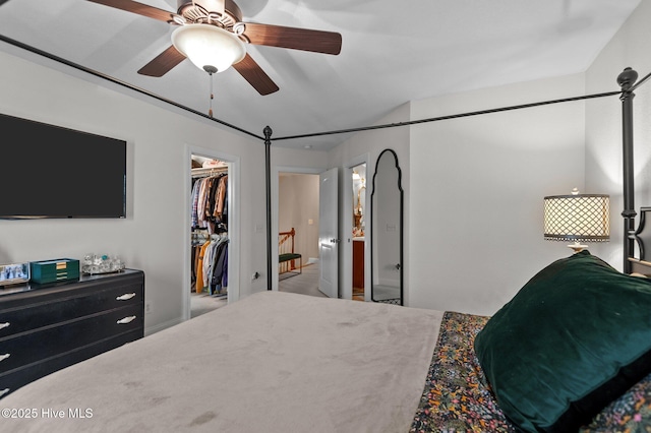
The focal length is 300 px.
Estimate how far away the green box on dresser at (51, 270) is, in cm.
208.4
